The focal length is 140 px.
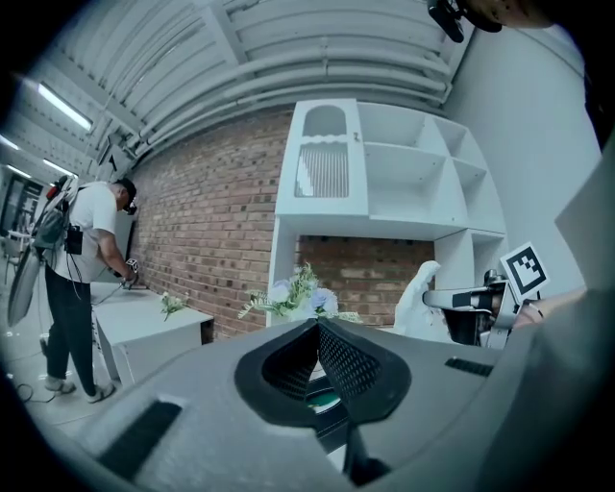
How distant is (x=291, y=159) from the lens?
1.580 feet

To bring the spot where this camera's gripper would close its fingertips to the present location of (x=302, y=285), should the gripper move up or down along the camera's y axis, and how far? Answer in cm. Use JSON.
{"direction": "down", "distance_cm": 4.5}

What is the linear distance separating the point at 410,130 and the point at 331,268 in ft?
2.946

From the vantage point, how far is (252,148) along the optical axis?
92.6 cm

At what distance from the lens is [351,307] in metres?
0.660

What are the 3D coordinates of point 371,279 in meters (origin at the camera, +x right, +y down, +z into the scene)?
(0.298, 0.162, 0.669)

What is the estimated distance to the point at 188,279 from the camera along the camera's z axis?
81.8 cm

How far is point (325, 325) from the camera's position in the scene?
0.095m

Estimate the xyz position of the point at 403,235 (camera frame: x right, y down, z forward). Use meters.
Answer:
(0.405, -0.045, 0.572)

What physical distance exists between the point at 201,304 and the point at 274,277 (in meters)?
0.740

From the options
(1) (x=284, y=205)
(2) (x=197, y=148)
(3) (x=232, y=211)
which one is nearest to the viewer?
(1) (x=284, y=205)

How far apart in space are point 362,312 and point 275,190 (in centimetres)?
82.7

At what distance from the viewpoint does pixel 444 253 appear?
503mm

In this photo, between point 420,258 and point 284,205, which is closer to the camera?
point 284,205

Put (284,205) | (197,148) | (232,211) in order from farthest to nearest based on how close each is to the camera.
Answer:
(197,148) > (232,211) > (284,205)

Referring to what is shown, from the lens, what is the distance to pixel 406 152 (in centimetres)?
46.1

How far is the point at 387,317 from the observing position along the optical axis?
2.045 feet

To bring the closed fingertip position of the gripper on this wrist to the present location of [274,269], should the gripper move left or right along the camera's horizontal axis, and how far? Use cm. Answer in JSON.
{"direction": "left", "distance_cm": 12.0}

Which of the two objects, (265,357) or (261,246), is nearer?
(265,357)

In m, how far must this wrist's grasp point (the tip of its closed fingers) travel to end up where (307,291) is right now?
0.224

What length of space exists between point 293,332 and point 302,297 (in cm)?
23.0

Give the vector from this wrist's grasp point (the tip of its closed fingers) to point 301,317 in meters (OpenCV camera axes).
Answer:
(-0.027, 0.091, 0.164)

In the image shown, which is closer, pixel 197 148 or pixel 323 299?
pixel 323 299

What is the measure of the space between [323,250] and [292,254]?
0.567 feet

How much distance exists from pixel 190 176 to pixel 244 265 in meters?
1.023

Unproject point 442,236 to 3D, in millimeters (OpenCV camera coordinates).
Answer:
(588, -41, 514)

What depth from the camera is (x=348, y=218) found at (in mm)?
442
